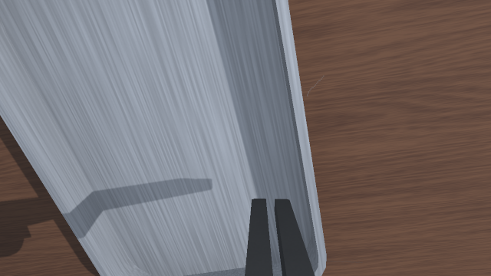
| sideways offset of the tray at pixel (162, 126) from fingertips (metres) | left by 0.061 |
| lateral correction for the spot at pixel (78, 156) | left |
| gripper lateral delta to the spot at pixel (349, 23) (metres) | right by 0.038 |
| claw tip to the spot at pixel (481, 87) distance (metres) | 0.127 |
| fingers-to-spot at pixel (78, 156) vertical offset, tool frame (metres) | up by 0.008 |
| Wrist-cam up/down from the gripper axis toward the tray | up |
